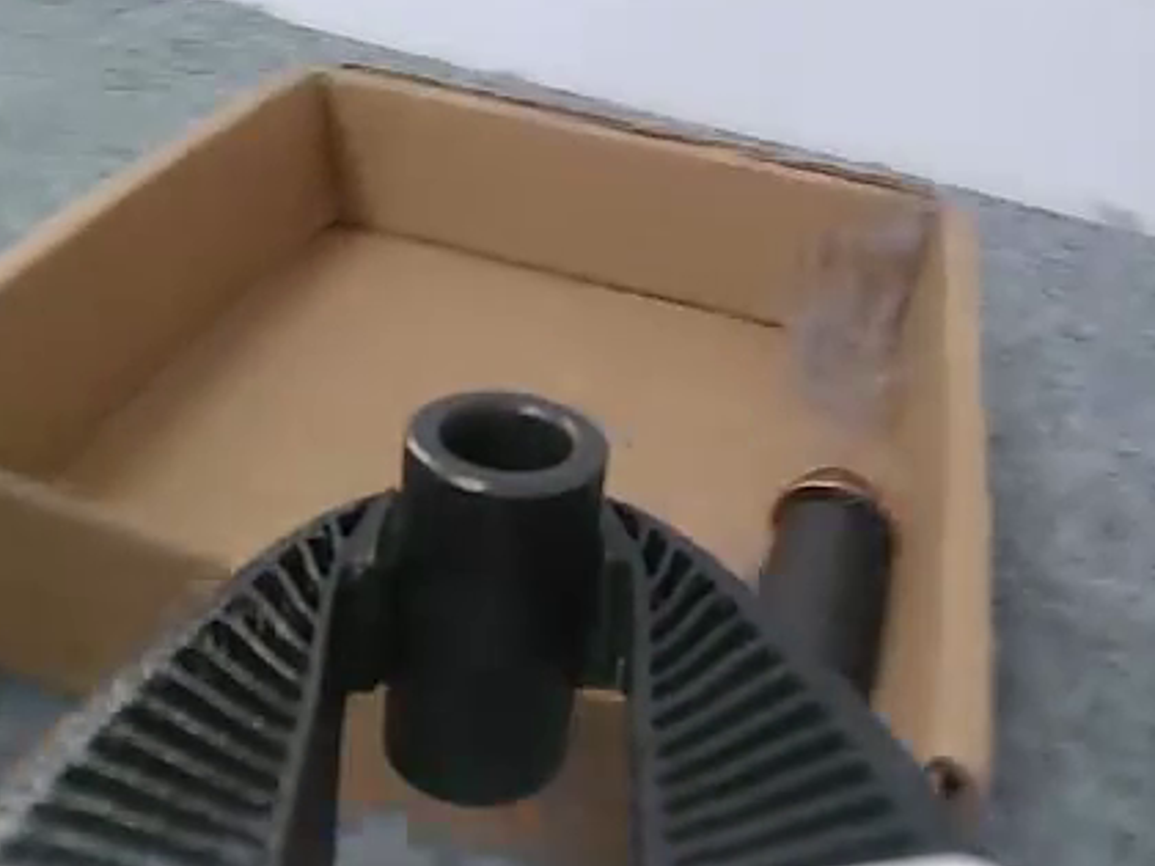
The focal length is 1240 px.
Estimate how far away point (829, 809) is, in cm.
8.1
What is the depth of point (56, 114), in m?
0.394
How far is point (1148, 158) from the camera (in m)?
0.382
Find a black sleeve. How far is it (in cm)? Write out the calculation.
Pixel: (490, 614)
Opposite edges: (385, 595), (602, 601)
Size in pixels = sqrt((602 - 385)^2 + (601 - 595)^2) = 217 px
Physical size ≈ 2.1 cm
Distance from the camera = focal length * physical size / size in pixels = 1240 * 2.1 / 217 = 12.0 cm
